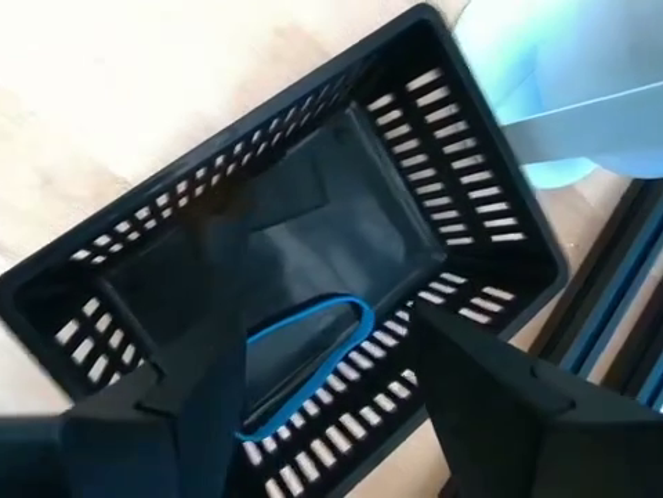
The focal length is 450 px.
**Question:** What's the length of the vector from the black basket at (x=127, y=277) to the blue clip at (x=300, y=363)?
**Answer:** 7.8cm

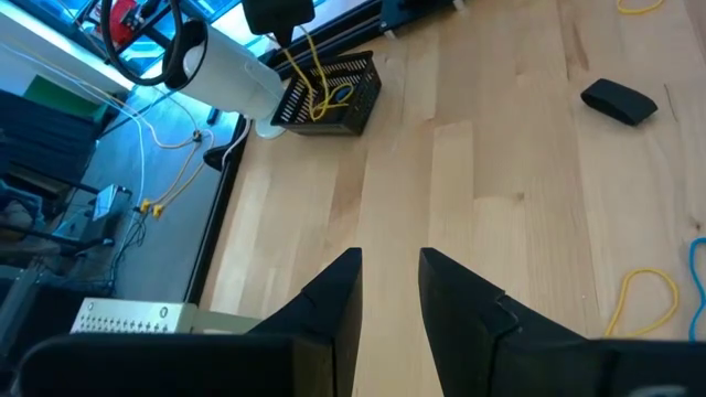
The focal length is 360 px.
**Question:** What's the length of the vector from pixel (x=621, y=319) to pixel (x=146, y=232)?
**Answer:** 309.8cm

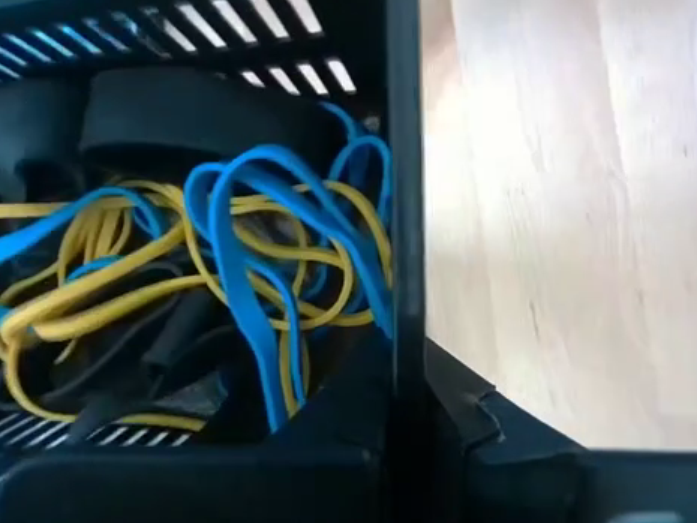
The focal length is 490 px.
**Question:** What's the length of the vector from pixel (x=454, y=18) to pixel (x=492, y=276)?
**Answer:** 19.1cm

